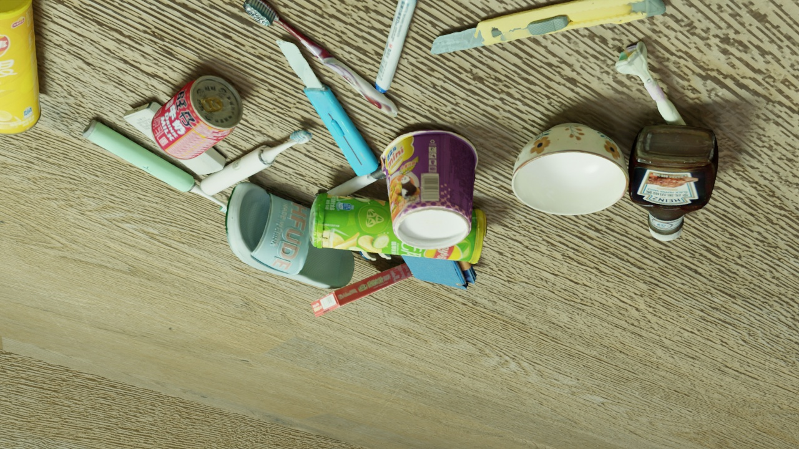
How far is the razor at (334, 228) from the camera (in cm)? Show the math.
Edges: (365, 198), (366, 259)
True size across the line of sight ≈ 8.7 cm
Size in pixels = √((366 − 365)² + (259 − 198)²) = 61 px
Focal length ≈ 570 px
Depth = focal length × true size / size in pixels = 570 × 8.7 / 61 = 81.3 cm
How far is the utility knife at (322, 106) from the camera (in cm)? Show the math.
Edges: (281, 39), (370, 173)
True size across the line of sight ≈ 17.3 cm
Size in pixels = √((370 − 281)² + (173 − 39)²) = 161 px
Depth = focal length × true size / size in pixels = 570 × 17.3 / 161 = 61.2 cm
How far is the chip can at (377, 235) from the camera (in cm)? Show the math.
Edges: (309, 218), (484, 237)
True size across the line of sight ≈ 22.6 cm
Size in pixels = √((484 − 309)² + (237 − 218)²) = 176 px
Depth = focal length × true size / size in pixels = 570 × 22.6 / 176 = 73.2 cm
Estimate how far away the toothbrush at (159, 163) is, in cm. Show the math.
Edges: (87, 127), (226, 206)
True size across the line of sight ≈ 21.7 cm
Size in pixels = √((226 − 87)² + (206 − 127)²) = 160 px
Depth = focal length × true size / size in pixels = 570 × 21.7 / 160 = 77.3 cm
